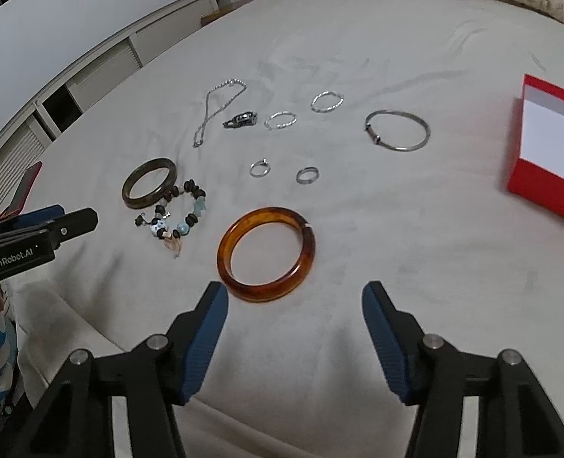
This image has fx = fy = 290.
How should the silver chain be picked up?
Grip it gently and lift it slowly so that it doesn't tangle or snap.

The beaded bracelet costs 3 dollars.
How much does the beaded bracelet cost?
3 dollars

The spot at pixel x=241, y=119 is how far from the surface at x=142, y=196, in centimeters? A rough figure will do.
15

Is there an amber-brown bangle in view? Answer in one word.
Yes

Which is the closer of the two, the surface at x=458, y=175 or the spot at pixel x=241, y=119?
surface at x=458, y=175

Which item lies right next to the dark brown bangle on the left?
The beaded bracelet lies right next to the dark brown bangle.

